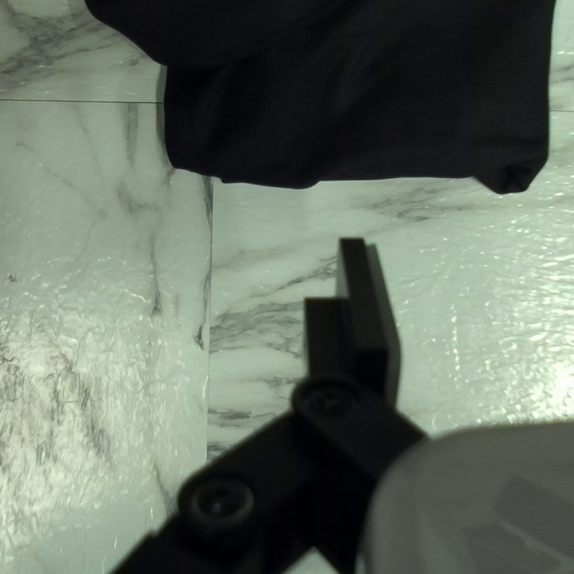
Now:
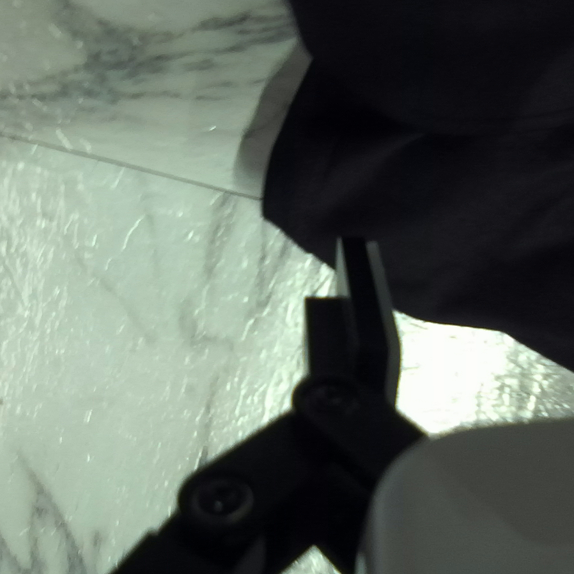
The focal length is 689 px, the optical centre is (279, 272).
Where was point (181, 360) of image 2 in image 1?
[126, 226]
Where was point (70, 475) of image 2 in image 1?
[69, 328]
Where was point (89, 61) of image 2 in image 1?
[31, 42]
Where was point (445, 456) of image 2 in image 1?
on the gripper
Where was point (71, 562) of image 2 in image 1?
[82, 400]
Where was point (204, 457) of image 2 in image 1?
[159, 298]
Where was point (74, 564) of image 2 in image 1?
[84, 401]
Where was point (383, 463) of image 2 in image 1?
on the gripper
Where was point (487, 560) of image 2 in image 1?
on the gripper
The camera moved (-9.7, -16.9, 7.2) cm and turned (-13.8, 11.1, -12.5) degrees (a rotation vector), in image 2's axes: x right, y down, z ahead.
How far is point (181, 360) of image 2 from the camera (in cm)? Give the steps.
In image 1: (126, 226)
Lens distortion: small
Without the rotation = (126, 226) rotated by (13.8, -11.1, 12.5) degrees = (0, -8)
Disparity in y = -8 - 360 = -368 px
Pixels from centre = -8 - 272 = -280 px
Depth = (focal length * move down - pixels from centre * move ahead) / disparity = (689 * (-16.9) - (-280) * 7.2) / (-368) = (-11644.1 - (-2016)) / (-368) = -9628.1 / (-368) = 26.2 cm
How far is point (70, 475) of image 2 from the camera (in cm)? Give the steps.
In image 1: (69, 328)
Lens distortion: small
Without the rotation = (69, 328) rotated by (13.8, -11.1, 12.5) degrees = (-82, 92)
Disparity in y = 92 - 475 = -383 px
Pixels from centre = 92 - 272 = -180 px
Depth = (focal length * move down - pixels from centre * move ahead) / disparity = (689 * (-16.9) - (-180) * 7.2) / (-383) = (-11644.1 - (-1296)) / (-383) = -10348.1 / (-383) = 27.0 cm
